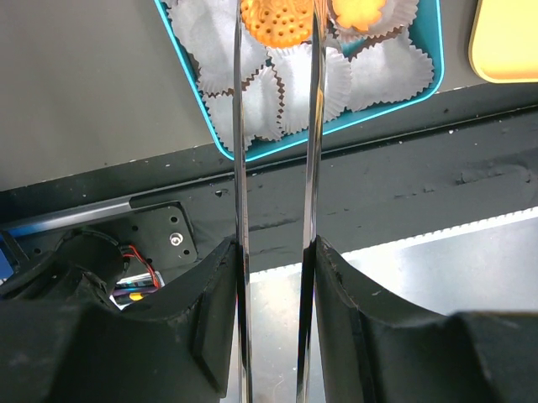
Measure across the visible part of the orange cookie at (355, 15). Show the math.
Real size ≈ 3.6 cm
Edge pixels: (335, 15), (381, 15)
Size in the image = 381 - 335 = 46 px
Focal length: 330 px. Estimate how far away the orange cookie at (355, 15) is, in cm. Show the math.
Distance from the camera = focal length * real size / size in the image = 330 * 3.6 / 46 = 25.8 cm
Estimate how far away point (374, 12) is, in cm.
25.6
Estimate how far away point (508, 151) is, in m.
0.343
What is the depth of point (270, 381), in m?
0.450
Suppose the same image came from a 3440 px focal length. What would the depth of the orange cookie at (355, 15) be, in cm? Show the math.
Distance from the camera = focal length * real size / size in the image = 3440 * 3.6 / 46 = 269.2 cm
